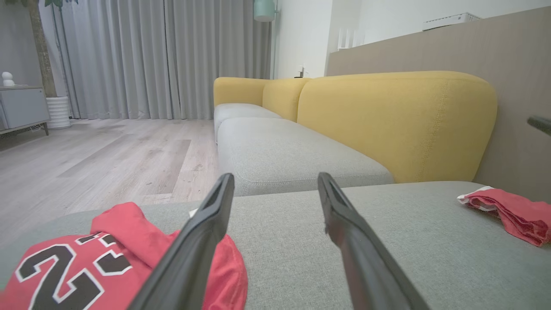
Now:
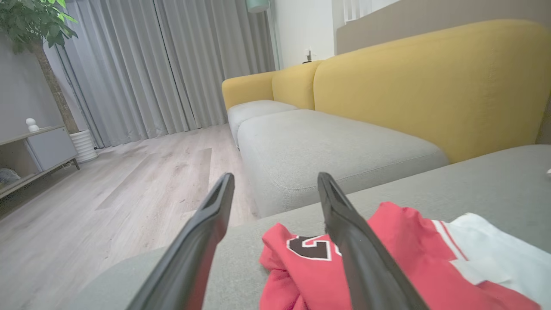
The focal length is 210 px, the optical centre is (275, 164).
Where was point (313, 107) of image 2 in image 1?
[295, 119]
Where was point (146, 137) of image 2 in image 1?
[126, 116]
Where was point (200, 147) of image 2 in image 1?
[179, 137]
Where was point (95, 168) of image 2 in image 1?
[65, 137]
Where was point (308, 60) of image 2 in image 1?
[300, 76]
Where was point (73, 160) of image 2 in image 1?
[43, 124]
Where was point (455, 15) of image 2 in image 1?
[426, 62]
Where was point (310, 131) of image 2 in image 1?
[283, 138]
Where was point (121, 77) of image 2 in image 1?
[114, 52]
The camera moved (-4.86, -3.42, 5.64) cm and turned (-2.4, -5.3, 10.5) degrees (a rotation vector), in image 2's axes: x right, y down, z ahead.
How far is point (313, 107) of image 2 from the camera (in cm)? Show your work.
In image 1: (295, 119)
Lens distortion: small
Without the rotation = (295, 119) rotated by (2.4, 5.3, -10.5) degrees = (305, 104)
Disparity in x = 305 − 313 = -8 px, too small to triangulate
Depth by eye ≈ 162.8 cm
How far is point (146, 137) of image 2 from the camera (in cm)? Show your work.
In image 1: (126, 116)
Lens distortion: small
Without the rotation = (126, 116) rotated by (2.4, 5.3, -10.5) degrees = (146, 135)
Disparity in y = 135 − 137 = -2 px, too small to triangulate
Depth by eye ≈ 329.6 cm
